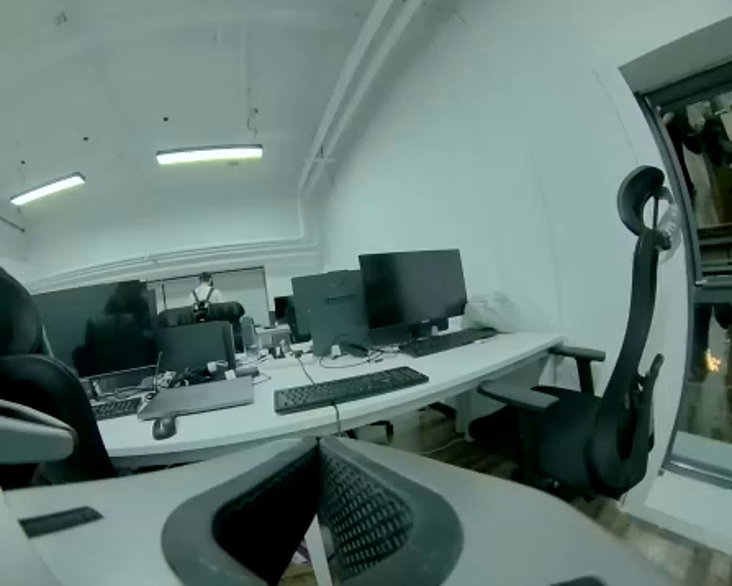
estimated depth of the spot at <451, 421>:
1.75 meters
the spot at <126, 193> z-depth:
2.46 meters
the spot at <457, 411>/the spot at <325, 157> closer to camera:
the spot at <457, 411>
3D distance between the spot at <120, 303> and the spot at <126, 193>:
3.42 meters
depth gap the spot at <424, 442> vs the spot at <120, 303>:
0.86 meters
depth of the spot at <187, 154>:
2.08 meters
real distance the spot at <424, 442> to the spot at <451, 421>:
0.34 meters
the spot at <457, 411> to the spot at <187, 154> dist:
3.49 meters
